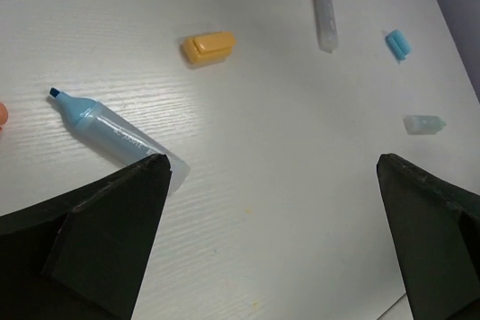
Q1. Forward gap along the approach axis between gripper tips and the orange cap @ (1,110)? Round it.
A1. About 5 centimeters

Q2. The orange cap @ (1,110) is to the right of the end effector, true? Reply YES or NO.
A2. NO

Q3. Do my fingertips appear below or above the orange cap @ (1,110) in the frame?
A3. Below

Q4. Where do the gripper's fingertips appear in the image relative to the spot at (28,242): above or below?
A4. Above

